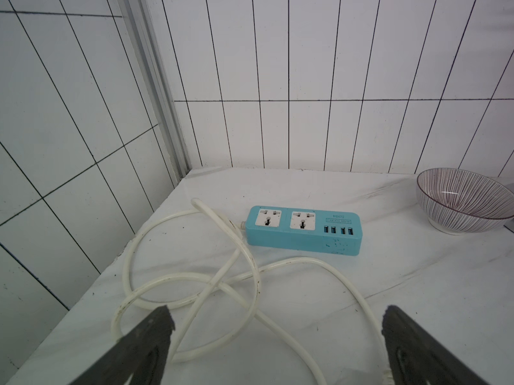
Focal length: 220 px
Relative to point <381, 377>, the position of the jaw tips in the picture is higher.
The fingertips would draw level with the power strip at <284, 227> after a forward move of 172 mm.
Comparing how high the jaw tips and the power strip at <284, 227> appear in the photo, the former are lower.
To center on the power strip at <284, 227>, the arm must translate right.
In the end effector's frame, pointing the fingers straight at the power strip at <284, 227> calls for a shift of 18 mm right and 78 mm down.
